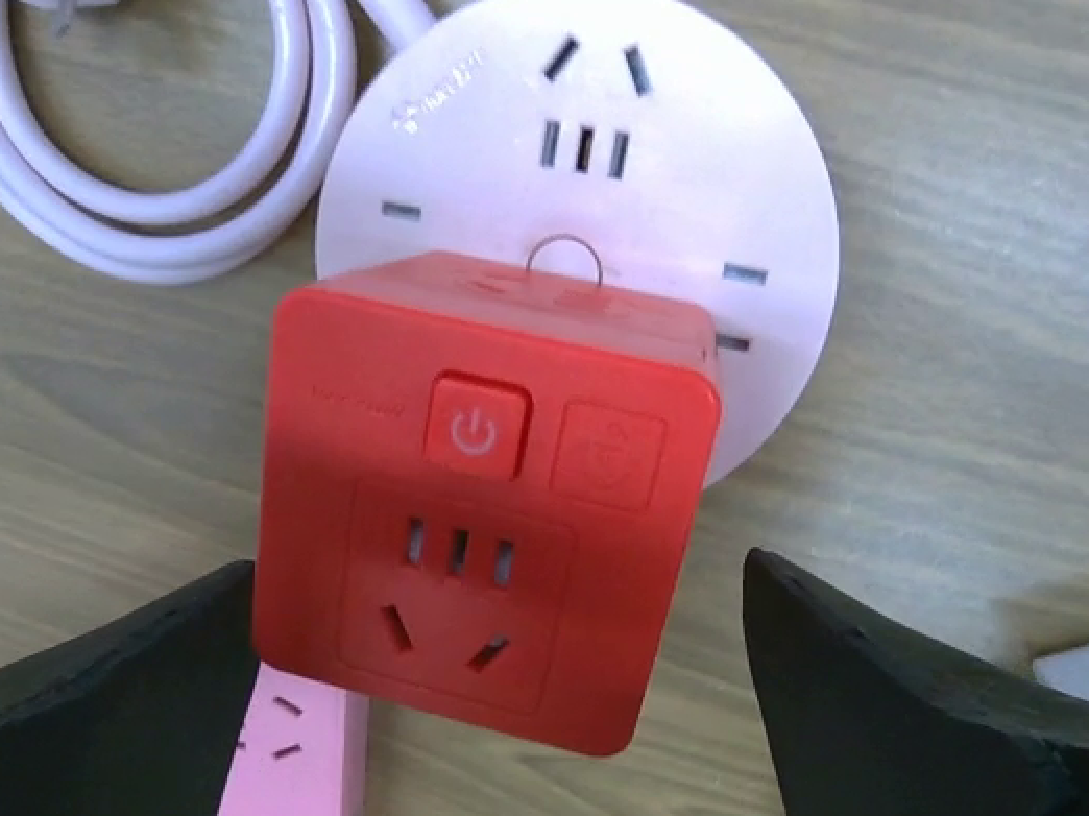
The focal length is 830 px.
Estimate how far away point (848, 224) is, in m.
0.171
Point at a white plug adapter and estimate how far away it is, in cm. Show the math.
Pixel: (576, 128)
Edges: (381, 73), (832, 315)
Span in pixels = √((832 − 381)² + (315 − 73)²) = 512 px
Physical span ≈ 9.4 cm
Depth = focal length × physical span ÷ span in pixels = 830 × 9.4 ÷ 512 = 15.2 cm
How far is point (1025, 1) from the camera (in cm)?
15.4
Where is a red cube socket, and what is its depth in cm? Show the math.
Pixel: (493, 430)
Edges: (267, 436), (686, 541)
Span in pixels = √((686 − 267)² + (541 − 436)²) = 432 px
Physical span ≈ 5.7 cm
Depth = focal length × physical span ÷ span in pixels = 830 × 5.7 ÷ 432 = 11.0 cm
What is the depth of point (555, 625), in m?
0.114
